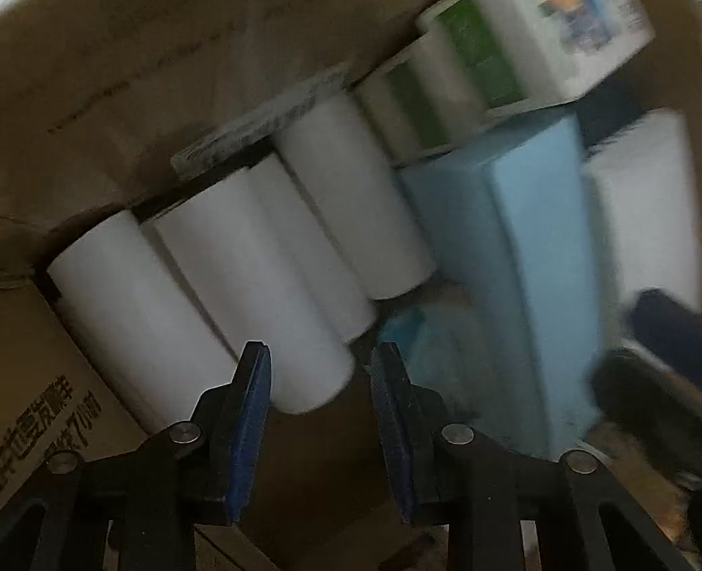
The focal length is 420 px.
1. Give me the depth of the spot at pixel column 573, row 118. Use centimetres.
about 13.5cm
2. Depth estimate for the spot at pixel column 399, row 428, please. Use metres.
about 0.089m
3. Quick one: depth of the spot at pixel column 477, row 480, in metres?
about 0.070m
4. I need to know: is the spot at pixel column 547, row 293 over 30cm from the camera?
nope
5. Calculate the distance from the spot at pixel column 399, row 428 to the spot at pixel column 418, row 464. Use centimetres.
about 1.2cm
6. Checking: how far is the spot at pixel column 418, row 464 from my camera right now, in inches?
about 3.1in
